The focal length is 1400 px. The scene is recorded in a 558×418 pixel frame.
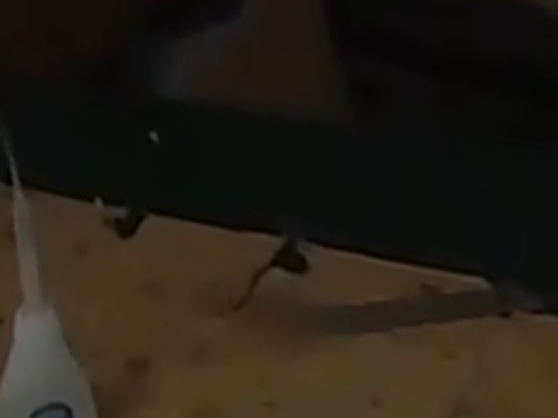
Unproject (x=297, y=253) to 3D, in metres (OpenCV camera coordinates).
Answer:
(0.008, 0.019, 0.592)

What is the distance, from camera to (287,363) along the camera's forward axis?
535 millimetres

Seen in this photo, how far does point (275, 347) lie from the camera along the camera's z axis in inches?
21.52

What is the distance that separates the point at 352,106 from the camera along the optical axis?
1212 millimetres

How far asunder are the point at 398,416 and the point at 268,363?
59 mm

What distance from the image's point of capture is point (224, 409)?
51.0 centimetres

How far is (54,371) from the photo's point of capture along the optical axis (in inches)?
18.64

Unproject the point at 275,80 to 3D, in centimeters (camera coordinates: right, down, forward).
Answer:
(-0.3, -10.9, 117.9)

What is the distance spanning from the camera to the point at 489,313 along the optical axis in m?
0.558

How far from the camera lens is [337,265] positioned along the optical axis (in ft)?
1.930

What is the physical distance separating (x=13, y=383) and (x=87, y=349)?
7.6cm

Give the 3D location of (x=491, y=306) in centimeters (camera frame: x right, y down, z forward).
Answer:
(8.5, 3.9, 56.5)

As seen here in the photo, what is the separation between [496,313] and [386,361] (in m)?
0.056

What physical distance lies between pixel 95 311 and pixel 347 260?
4.28 inches

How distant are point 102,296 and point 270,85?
2.033 feet

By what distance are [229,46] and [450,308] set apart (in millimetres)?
606

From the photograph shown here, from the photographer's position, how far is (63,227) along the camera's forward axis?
61.2cm

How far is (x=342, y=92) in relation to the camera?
1.198m
